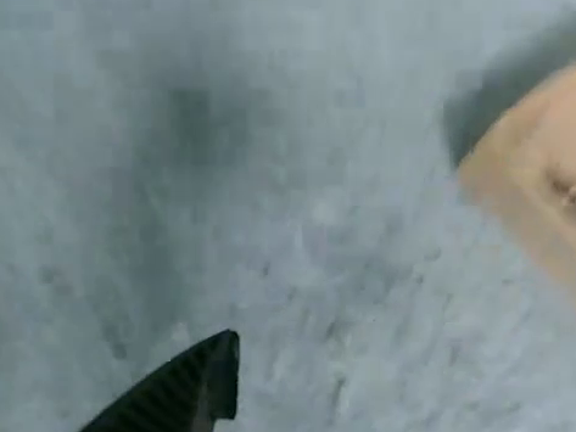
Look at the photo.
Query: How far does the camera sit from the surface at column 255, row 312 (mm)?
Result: Estimated at 300 millimetres.
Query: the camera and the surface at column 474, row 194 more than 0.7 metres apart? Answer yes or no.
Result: No.
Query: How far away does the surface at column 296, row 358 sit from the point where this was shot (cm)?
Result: That's 29.2 centimetres.
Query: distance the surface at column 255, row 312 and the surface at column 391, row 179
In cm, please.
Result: ~11.4 centimetres
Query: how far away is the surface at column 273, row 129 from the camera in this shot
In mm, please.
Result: Depth: 340 millimetres.
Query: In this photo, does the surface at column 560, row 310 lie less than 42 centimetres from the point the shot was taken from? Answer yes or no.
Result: Yes.
